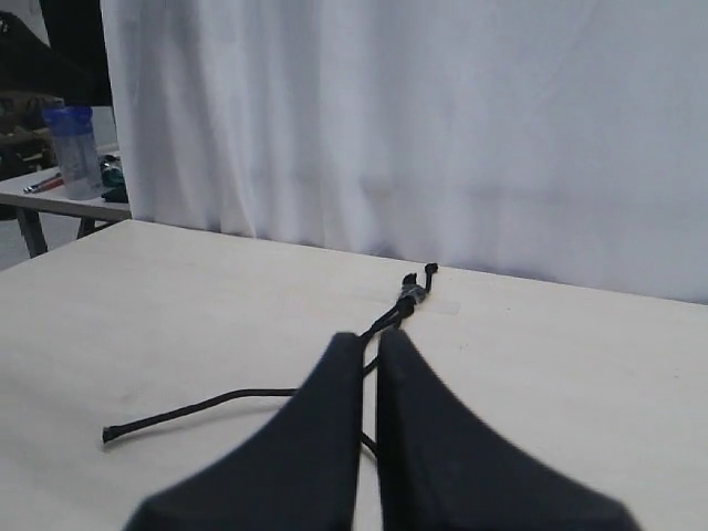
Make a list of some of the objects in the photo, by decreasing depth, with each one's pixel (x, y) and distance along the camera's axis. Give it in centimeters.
clear plastic container: [71, 128], 119.8 cm
black cable: [413, 293], 66.2 cm
white curtain: [561, 141], 64.5 cm

